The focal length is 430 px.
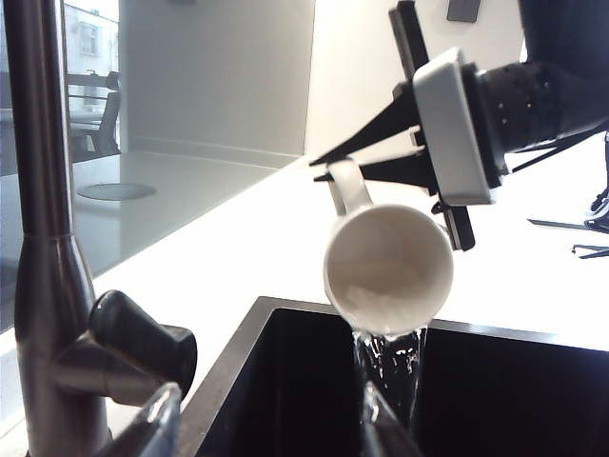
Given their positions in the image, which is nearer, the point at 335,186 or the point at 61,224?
the point at 61,224

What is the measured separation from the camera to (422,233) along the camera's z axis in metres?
0.31

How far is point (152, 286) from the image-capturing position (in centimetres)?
46.7

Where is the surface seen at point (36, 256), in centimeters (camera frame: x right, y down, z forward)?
(-14.0, 1.4, 22.0)

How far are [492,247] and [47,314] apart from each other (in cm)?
71.6

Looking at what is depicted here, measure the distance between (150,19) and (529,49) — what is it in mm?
375

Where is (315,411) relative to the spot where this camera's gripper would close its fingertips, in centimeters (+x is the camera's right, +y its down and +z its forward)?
(1.3, 16.8, 39.6)

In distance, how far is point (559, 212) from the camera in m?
3.33

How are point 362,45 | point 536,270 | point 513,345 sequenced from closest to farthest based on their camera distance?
point 513,345
point 536,270
point 362,45

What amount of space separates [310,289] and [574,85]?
34.5 cm

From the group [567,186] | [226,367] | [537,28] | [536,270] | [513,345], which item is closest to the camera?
[537,28]

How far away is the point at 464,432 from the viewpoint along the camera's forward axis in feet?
1.56

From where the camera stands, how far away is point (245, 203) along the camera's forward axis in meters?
0.76

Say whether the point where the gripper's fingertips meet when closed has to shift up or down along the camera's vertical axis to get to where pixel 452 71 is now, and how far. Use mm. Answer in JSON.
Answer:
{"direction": "up", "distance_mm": 118}

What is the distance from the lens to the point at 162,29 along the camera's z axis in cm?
48.6

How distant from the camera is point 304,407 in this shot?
19.34 inches

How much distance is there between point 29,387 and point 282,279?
34.4 centimetres

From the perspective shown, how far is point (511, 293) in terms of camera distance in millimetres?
567

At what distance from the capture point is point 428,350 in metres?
0.46

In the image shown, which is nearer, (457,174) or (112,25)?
(457,174)

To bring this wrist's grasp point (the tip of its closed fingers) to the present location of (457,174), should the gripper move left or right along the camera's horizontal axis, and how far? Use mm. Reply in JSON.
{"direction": "right", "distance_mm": 90}

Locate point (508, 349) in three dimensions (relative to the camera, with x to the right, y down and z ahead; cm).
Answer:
(20.2, 12.4, 44.8)

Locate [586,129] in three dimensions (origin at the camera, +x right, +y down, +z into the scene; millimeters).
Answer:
(190, -70, 301)

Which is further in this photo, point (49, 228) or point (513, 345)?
point (513, 345)

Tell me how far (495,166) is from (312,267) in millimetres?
396

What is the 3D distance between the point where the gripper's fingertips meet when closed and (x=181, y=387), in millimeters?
157

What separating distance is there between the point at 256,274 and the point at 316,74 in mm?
925
